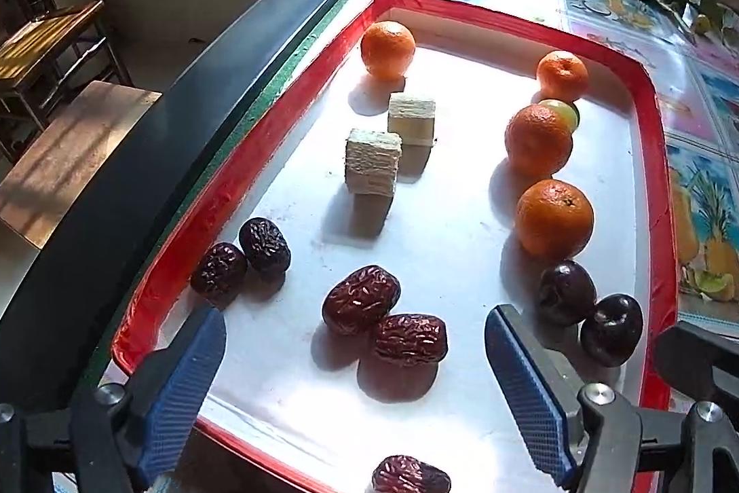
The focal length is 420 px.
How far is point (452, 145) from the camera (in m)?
0.23
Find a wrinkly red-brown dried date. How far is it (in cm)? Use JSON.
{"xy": [353, 307], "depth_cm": 15.3}
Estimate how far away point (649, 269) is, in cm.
16.6
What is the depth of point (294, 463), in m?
0.13
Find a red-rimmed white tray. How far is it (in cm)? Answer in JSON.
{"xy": [300, 398], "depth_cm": 14.8}
